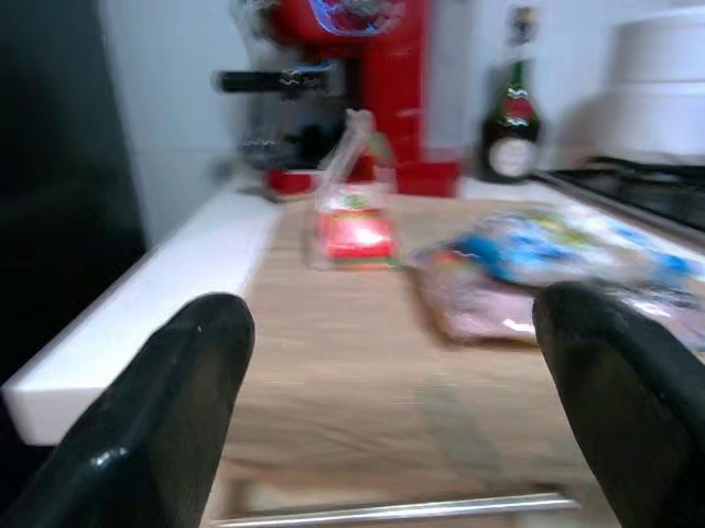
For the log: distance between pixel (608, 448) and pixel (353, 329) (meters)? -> 0.180 meters.
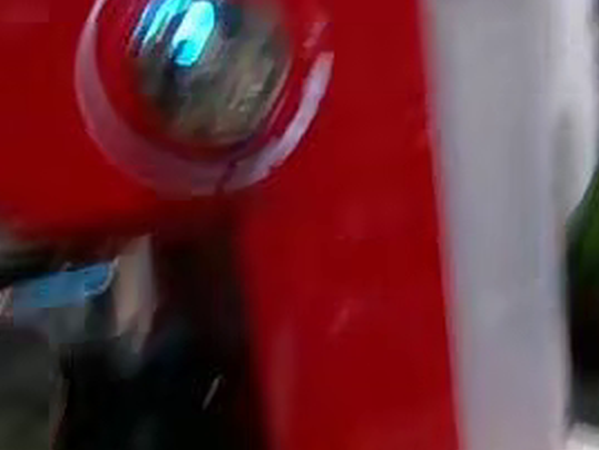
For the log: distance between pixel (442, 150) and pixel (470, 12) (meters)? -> 0.045 meters.
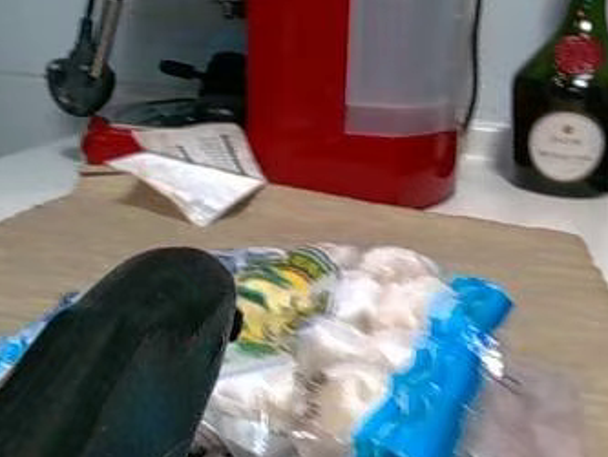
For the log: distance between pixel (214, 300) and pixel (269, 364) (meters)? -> 0.069 meters.
